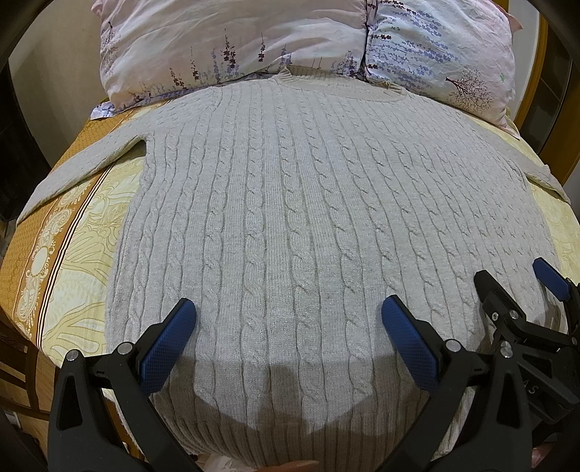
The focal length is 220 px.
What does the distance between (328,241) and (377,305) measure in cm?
4.7

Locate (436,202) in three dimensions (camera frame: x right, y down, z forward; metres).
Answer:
(0.118, -0.027, 0.150)

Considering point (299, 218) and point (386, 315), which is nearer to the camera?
point (386, 315)

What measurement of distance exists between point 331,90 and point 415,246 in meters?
0.26

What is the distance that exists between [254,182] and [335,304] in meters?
0.10

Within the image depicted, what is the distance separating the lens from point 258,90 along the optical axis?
0.897 feet

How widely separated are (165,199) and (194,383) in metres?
0.13

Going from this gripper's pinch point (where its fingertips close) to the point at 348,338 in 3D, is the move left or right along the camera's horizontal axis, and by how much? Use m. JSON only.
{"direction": "right", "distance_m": 0.030}

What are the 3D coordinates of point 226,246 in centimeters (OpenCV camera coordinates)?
(-3.7, 0.6, 12.9)

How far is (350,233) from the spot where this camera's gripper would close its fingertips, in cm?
5.3

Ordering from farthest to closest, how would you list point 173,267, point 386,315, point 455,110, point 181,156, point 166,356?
point 455,110, point 181,156, point 173,267, point 386,315, point 166,356

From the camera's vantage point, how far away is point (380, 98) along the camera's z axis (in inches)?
10.64

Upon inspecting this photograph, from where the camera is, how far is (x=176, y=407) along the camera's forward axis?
7.8cm

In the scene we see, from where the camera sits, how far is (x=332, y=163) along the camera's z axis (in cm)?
17.2

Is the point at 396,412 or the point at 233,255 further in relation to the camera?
the point at 233,255

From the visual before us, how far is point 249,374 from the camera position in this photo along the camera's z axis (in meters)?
0.09

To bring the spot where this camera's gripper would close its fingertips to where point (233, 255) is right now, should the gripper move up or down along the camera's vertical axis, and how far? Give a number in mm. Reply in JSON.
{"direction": "up", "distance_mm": 24}

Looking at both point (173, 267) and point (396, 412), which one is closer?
point (396, 412)

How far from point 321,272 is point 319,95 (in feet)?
0.84

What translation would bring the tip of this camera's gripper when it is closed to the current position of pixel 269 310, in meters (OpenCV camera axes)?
(-0.010, 0.003, -0.022)

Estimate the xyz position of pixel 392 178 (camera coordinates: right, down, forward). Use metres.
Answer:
(0.084, -0.047, 0.164)

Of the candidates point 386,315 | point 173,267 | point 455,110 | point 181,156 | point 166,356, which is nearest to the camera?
point 166,356

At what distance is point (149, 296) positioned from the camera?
0.358ft

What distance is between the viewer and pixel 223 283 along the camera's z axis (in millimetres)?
116

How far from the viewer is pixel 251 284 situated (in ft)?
0.38

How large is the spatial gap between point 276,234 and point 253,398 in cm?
9.2

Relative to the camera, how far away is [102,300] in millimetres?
109
